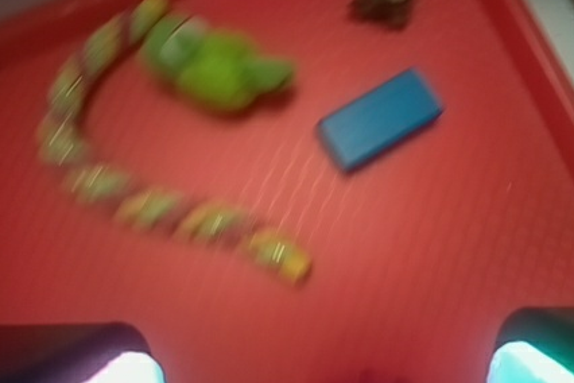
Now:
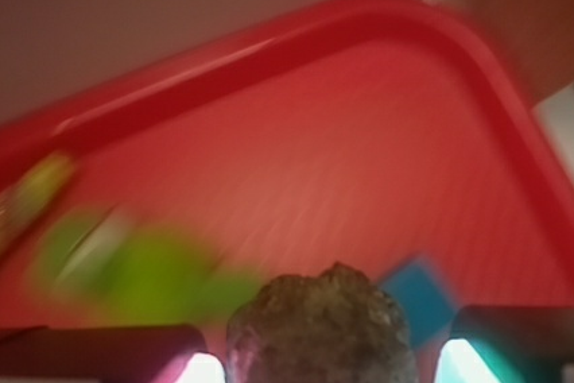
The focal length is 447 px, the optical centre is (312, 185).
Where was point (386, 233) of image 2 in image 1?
[391, 62]
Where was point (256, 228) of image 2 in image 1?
[295, 52]
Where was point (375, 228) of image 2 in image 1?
[383, 57]
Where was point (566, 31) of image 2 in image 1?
out of view
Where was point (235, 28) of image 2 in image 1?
out of view
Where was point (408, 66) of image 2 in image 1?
out of view
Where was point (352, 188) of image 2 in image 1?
[367, 29]
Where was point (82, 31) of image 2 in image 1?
out of view
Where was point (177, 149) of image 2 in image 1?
out of view
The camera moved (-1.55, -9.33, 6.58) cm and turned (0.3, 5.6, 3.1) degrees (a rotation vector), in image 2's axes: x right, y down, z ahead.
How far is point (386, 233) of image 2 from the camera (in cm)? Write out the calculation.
Same point in image 1: (391, 62)
Lens distortion: small
With the camera's turn undone = (391, 62) rotated by (-0.3, -5.6, -3.1) degrees = (340, 63)
Disparity in y = 63 - 233 = -170 px
Pixels from centre = 63 - 185 = -122 px
Depth = (focal length * move down - pixels from centre * move ahead) / disparity = (447 * (-9.33) - (-122) * 6.58) / (-170) = (-4170.51 - (-802.76)) / (-170) = -3367.75 / (-170) = 19.8 cm
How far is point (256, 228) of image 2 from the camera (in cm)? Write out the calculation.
Same point in image 1: (295, 52)
Lens distortion: small
With the camera's turn undone = (295, 52) rotated by (-0.3, -5.6, -3.1) degrees = (244, 56)
Disparity in y = 56 - 228 = -172 px
Pixels from centre = 56 - 185 = -129 px
Depth = (focal length * move down - pixels from centre * move ahead) / disparity = (447 * (-9.33) - (-129) * 6.58) / (-172) = (-4170.51 - (-848.82)) / (-172) = -3321.69 / (-172) = 19.3 cm
